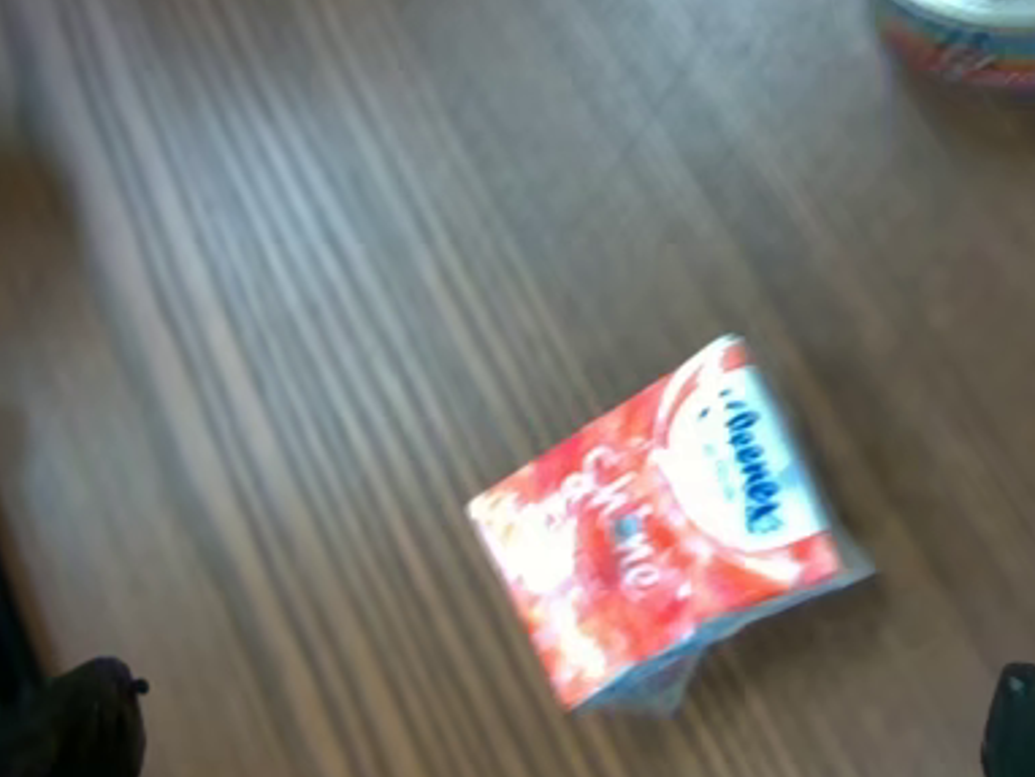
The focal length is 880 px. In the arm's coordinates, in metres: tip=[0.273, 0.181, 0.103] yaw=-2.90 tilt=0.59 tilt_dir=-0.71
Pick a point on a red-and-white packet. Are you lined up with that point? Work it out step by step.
Red-and-white packet: pixel (659, 534)
Going straight down, the gripper lands at: (723, 575)
Error right in the picture ≈ -0.013 m
Error up in the picture ≈ 0.007 m
Picture right, in the arm's axes = (cos(yaw), sin(yaw)) = (cos(-2.90), sin(-2.90)) = (-0.971, -0.239)
Picture up, in the arm's axes = (-sin(yaw), cos(yaw)) = (0.239, -0.971)
Move = error right × picture right + error up × picture up = -0.013 × (-0.971, -0.239) + 0.007 × (0.239, -0.971) = (0.014, -0.004) m
Target = tip + move = (0.273, 0.181) + (0.014, -0.004) = (0.287, 0.177) m
Distance to move = √(0.014² + (-0.004)²) = 0.015 m
Lined up (within 0.02 m)? 0.015 < 0.02, so yes
